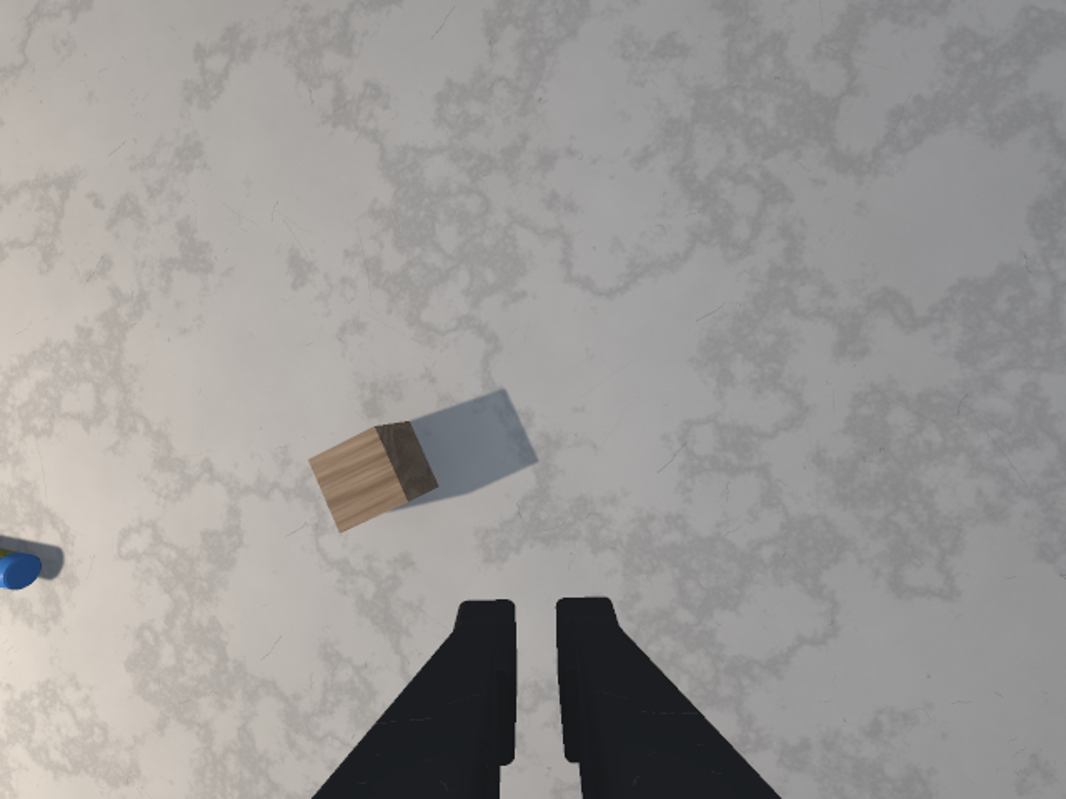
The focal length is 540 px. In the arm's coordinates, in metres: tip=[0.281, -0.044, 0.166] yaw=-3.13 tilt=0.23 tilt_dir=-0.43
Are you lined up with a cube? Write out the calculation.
Cube: pixel (372, 473)
Going straight down, the gripper lands at: (595, 499)
Error right in the image ≈ -0.090 m
Error up in the image ≈ 0.016 m
Image right, in the arm's axes = (cos(yaw), sin(yaw)) = (cos(-3.13), sin(-3.13)) = (-1.000, -0.012)
Image up, in the arm's axes = (-sin(yaw), cos(yaw)) = (0.012, -1.000)
Move = error right × image right + error up × image up = -0.090 × (-1.000, -0.012) + 0.016 × (0.012, -1.000) = (0.090, -0.015) m
Target = tip + move = (0.281, -0.044) + (0.090, -0.015) = (0.371, -0.059) m
Distance to move = √(0.090² + (-0.015)²) = 0.091 m
Lined up (within 0.02 m)? 0.091 ≥ 0.02, so no
